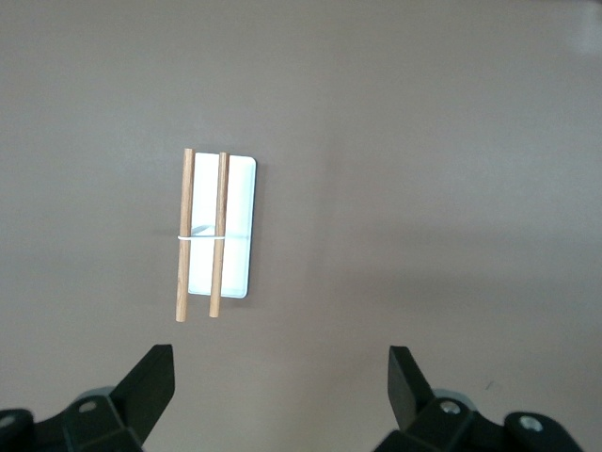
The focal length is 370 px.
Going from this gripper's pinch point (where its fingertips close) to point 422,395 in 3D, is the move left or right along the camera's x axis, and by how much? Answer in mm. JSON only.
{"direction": "right", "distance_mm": 48}

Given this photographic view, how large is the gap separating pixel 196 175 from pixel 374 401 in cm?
51.2

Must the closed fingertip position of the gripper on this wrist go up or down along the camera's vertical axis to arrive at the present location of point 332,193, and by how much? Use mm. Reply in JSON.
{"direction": "up", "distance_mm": 124}

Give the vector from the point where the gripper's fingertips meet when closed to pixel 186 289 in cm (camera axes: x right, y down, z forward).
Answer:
(-15.8, 2.3, 35.8)

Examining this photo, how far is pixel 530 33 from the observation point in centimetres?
58.9

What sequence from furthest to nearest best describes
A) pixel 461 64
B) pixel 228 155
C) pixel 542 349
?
pixel 542 349
pixel 461 64
pixel 228 155

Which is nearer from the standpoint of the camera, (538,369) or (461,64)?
(461,64)

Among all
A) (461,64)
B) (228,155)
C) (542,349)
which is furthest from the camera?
(542,349)

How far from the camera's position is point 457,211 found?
24.50 inches

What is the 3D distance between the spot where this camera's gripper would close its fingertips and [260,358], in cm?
52.4

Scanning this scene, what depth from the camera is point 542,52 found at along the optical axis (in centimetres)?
59.2

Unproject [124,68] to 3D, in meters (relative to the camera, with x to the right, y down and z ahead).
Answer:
(-0.299, -0.270, 0.603)

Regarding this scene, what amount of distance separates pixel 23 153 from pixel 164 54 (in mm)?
298

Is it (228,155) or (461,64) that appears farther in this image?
(461,64)

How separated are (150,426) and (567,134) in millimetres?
726

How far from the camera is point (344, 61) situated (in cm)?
59.8

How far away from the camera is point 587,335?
2.112ft

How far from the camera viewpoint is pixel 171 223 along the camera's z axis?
0.63m

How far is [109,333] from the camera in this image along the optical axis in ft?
2.15

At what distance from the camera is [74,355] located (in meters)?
0.66

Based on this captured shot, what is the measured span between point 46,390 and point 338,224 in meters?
0.62

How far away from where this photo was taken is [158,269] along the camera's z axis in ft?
2.10

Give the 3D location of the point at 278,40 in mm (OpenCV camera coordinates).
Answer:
(-41, -310, 596)

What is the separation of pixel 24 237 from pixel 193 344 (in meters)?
0.35

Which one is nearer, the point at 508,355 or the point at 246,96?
the point at 246,96

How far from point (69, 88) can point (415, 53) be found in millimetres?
580

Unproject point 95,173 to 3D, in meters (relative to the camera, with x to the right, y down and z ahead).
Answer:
(-0.359, -0.097, 0.623)
